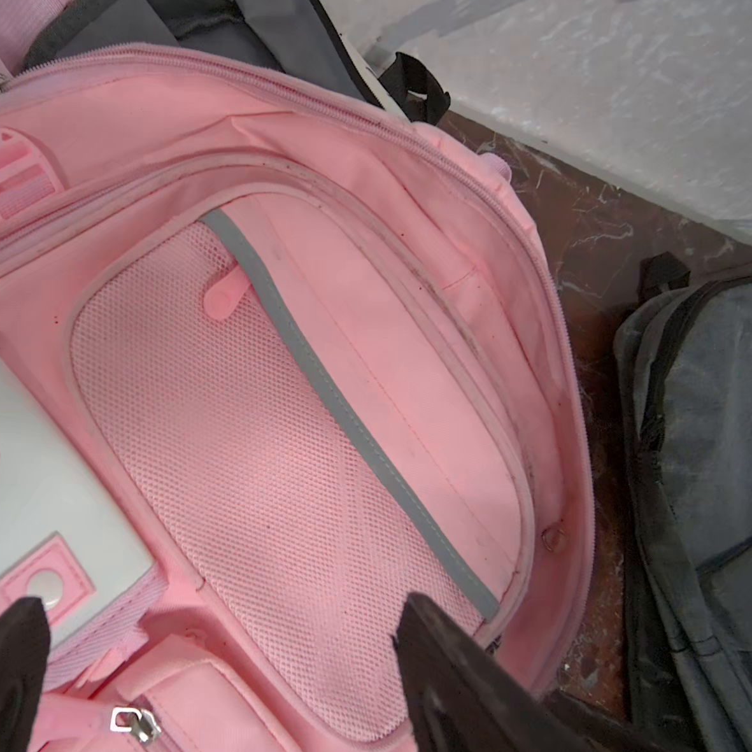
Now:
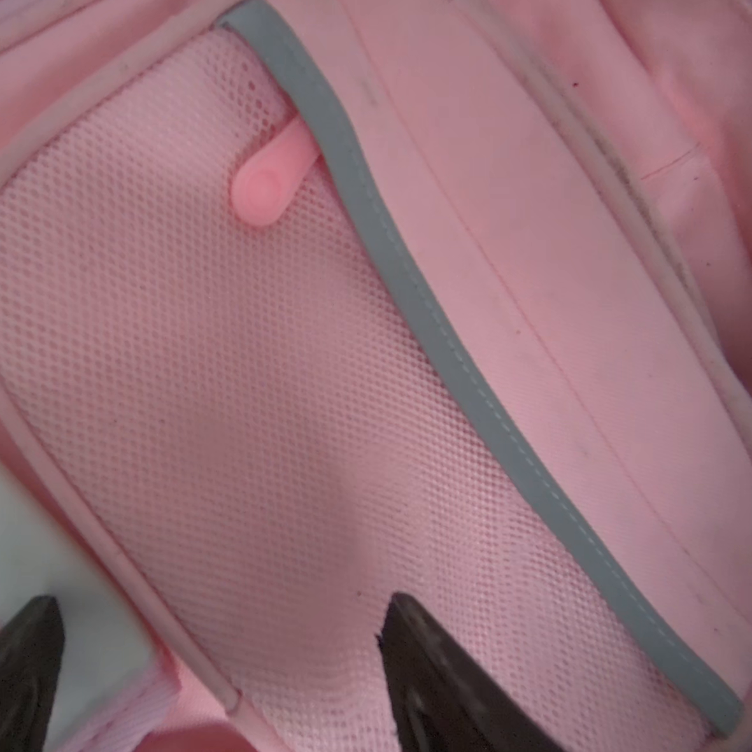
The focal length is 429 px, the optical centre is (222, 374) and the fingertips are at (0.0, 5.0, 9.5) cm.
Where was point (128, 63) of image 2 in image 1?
[153, 240]
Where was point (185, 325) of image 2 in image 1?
[177, 372]
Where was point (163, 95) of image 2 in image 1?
[169, 255]
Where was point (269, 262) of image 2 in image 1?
[224, 339]
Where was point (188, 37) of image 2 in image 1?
[183, 227]
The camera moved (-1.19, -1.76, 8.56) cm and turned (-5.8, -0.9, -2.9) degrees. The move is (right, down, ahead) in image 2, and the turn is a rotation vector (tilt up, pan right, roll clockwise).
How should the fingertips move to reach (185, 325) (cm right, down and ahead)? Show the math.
Same point in image 1: (177, 372)
Lens distortion: small
Corrected for the turn = (177, 372) rotated by (5.8, 0.9, 2.9) degrees = (185, 326)
Disparity in y = 326 - 325 = 1 px, too small to triangulate
Depth by eye ≈ 10.4 cm
Right of the camera = (x - centre x) · depth / focal length = (185 - 222) · 10.4 / 429 = -0.9 cm
Down from the camera = (y - centre y) · depth / focal length = (325 - 374) · 10.4 / 429 = -1.2 cm
Offset = (right, down, depth) - fingertips = (-0.9, -1.2, 10.4) - (0.0, 5.0, 9.5) = (-0.9, -6.2, 0.9) cm
Between the fingers? no
